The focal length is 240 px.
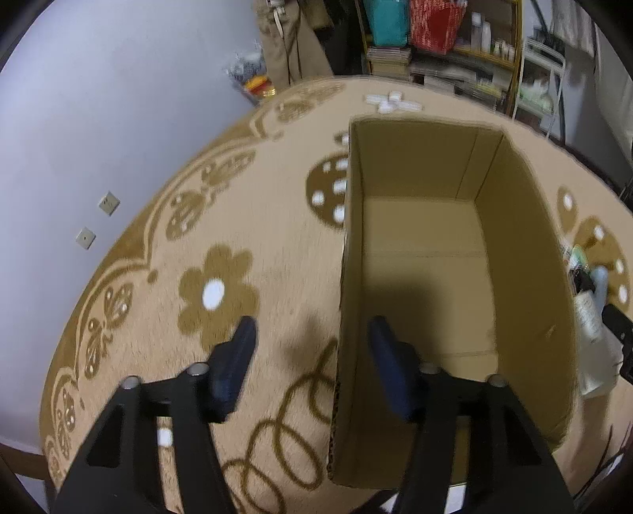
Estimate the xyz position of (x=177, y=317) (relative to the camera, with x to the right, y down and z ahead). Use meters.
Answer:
(-0.159, 0.069, 0.251)

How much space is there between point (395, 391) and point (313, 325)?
0.480 feet

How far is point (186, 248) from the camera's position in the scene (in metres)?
0.300

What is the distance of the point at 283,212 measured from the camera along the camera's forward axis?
285 mm

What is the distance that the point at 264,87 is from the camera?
957 mm

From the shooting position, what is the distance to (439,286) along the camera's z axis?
0.670 feet

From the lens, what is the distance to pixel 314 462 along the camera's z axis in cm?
15.9

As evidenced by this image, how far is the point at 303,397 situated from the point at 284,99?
564mm

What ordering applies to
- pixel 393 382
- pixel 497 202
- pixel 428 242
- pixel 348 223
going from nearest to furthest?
pixel 393 382 < pixel 348 223 < pixel 497 202 < pixel 428 242

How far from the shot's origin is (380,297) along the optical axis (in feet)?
0.702

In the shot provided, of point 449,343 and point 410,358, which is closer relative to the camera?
point 410,358

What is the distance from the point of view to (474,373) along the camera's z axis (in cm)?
16.1

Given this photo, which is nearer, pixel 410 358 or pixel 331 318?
pixel 410 358

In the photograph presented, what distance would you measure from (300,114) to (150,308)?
0.409 m

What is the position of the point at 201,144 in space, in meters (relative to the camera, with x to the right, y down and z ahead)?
(-0.558, -0.567, 1.038)

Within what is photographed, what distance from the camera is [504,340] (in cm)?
15.5

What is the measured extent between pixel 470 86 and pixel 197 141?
1.291m
